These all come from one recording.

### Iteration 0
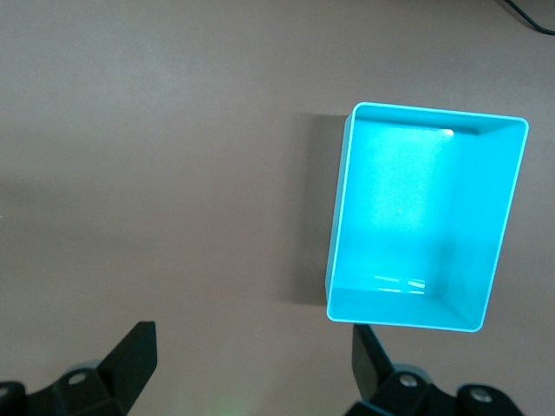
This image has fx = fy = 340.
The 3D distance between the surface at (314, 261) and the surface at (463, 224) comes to 25.8 cm.
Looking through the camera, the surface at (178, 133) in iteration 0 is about 55.1 cm away.
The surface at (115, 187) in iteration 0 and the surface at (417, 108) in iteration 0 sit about 49.0 cm from each other.

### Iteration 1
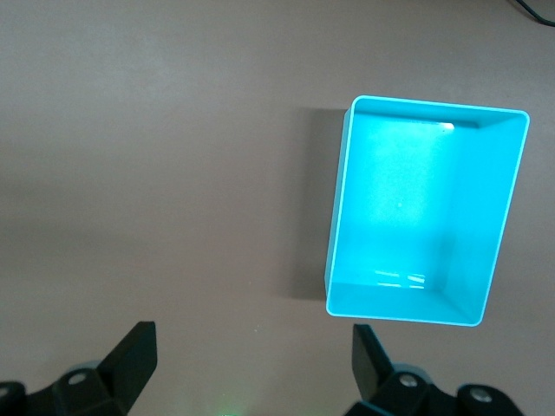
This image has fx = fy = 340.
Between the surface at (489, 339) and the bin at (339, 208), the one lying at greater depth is the surface at (489, 339).
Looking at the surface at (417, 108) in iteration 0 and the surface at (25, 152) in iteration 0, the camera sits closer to the surface at (417, 108) in iteration 0.
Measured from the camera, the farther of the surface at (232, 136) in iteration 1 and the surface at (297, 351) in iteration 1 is the surface at (297, 351) in iteration 1.

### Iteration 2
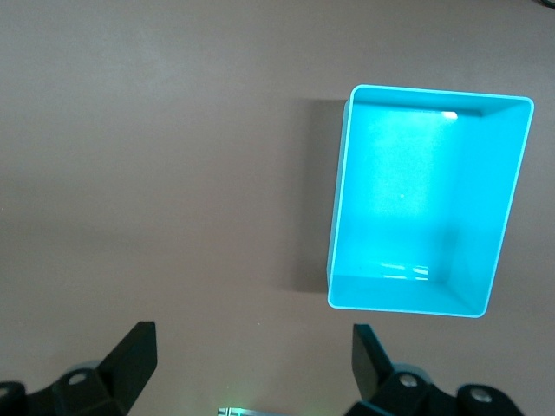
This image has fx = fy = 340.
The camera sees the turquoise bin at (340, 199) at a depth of 46.9 cm.
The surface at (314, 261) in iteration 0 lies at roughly 59.4 cm from the camera.
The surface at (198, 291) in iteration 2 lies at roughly 61.0 cm from the camera.
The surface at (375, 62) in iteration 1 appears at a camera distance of 52.5 cm.
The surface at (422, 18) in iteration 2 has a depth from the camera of 50.3 cm.
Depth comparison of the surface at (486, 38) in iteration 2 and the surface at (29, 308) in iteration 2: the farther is the surface at (29, 308) in iteration 2.
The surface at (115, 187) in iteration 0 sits 56.8 cm from the camera.
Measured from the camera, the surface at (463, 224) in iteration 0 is 55.9 cm away.
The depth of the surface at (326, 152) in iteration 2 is 55.1 cm.
